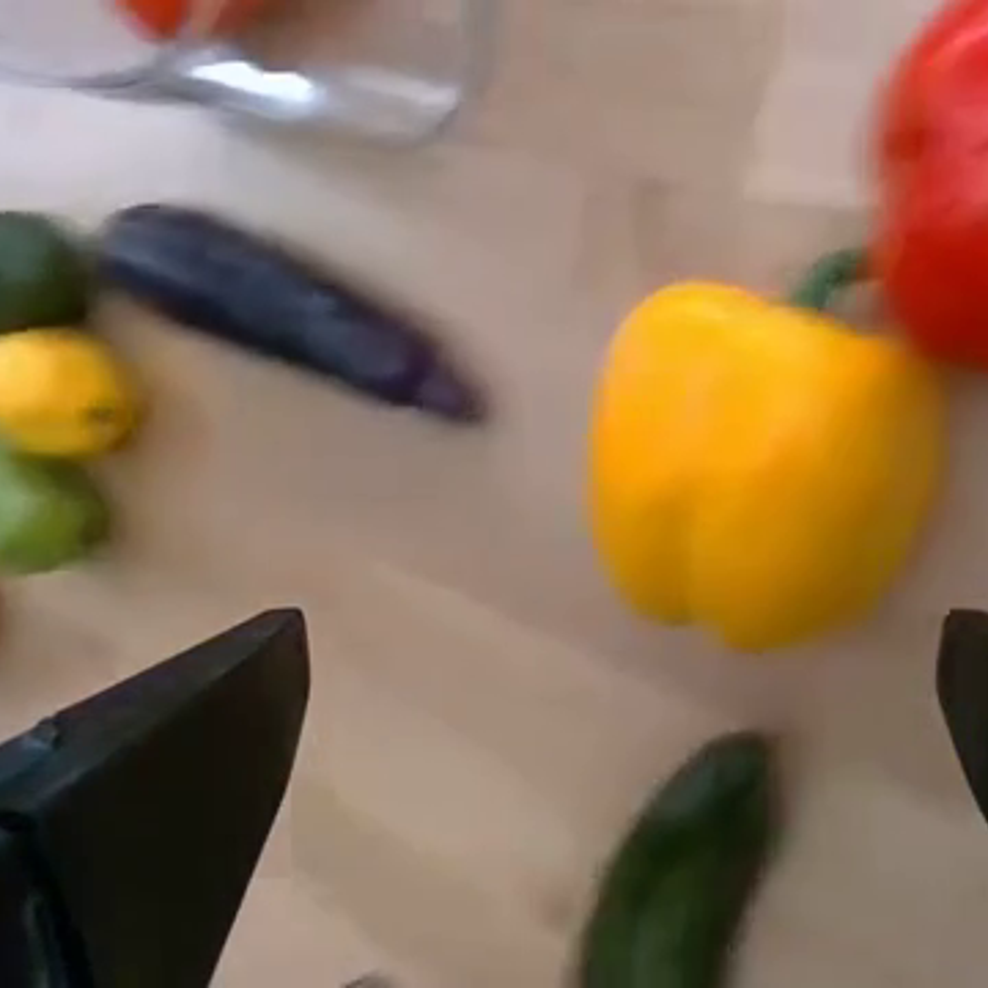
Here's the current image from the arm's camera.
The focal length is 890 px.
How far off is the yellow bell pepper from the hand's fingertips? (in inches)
The yellow bell pepper is 3.1 inches away.
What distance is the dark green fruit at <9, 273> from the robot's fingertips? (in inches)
Approximately 13.8 inches.
